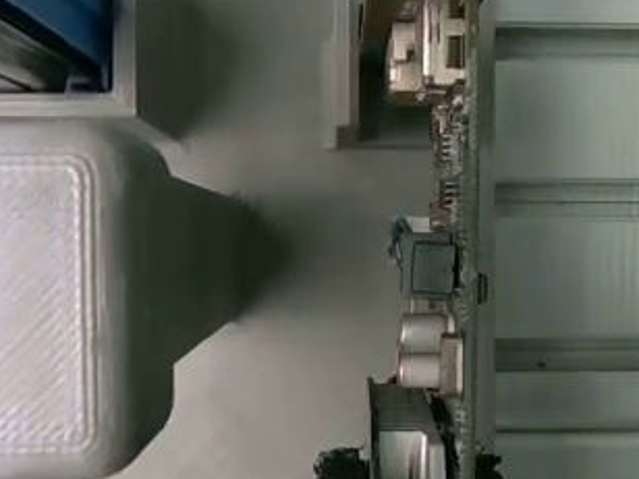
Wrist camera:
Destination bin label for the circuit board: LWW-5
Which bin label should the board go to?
LWW-5
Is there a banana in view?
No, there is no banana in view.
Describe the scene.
A circuit board stands edge-on, with metal and dark components sticking out to its left and a ridged grey panel on its right. A rounded, pale grey plastic part fills the lower left over a plain grey surface. Part of a blue object shows inside a grey frame at the top left.
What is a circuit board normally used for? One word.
Electronics
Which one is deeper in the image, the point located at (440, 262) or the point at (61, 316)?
The point located at (440, 262)
